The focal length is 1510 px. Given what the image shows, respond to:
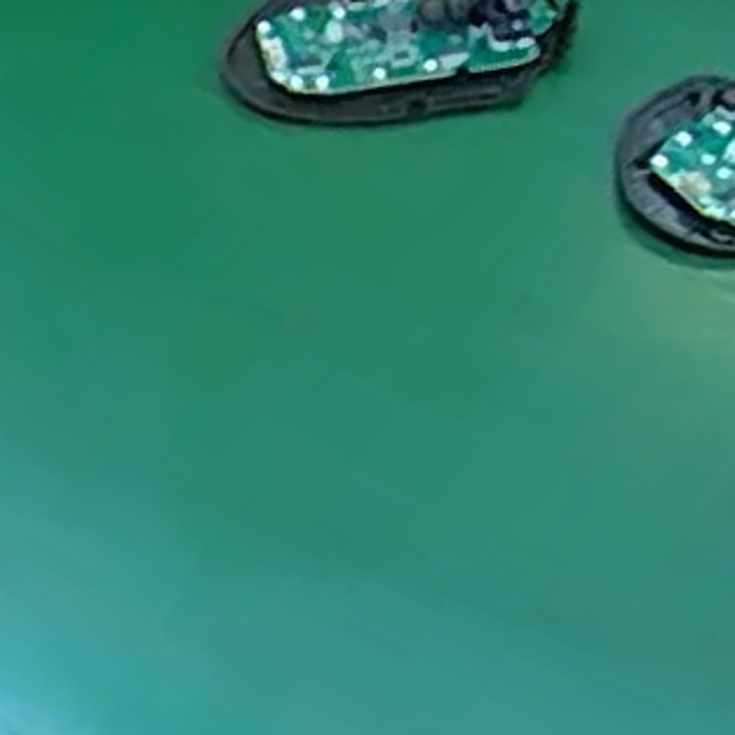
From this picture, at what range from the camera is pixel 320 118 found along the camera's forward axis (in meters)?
0.492

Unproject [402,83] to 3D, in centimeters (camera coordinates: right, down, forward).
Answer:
(1.1, -9.3, 49.4)

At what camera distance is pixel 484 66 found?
1.638 ft

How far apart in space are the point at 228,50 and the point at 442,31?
72 mm

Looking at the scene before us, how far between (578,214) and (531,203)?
0.049ft

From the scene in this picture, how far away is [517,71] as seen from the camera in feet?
1.639

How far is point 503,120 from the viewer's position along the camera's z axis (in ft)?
1.618

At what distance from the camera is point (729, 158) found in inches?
18.27

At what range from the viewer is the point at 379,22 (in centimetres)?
50.5

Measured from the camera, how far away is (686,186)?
458mm

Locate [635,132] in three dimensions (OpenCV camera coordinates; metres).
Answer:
(0.085, -0.074, 0.481)

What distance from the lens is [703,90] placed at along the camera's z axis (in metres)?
0.484

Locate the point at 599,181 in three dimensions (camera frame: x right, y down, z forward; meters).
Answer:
(0.072, -0.057, 0.470)

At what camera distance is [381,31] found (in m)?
0.503
